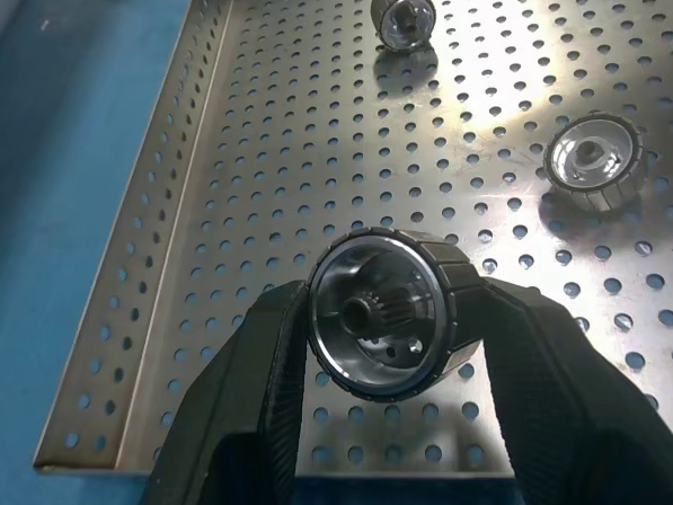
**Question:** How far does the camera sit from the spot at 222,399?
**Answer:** ~67 millimetres

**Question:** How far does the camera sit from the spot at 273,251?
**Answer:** ~224 millimetres

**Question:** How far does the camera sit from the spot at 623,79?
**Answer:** ~212 millimetres

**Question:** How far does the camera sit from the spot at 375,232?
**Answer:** ~98 millimetres

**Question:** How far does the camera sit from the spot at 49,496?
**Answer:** ~192 millimetres

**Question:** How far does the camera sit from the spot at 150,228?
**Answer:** ~239 millimetres

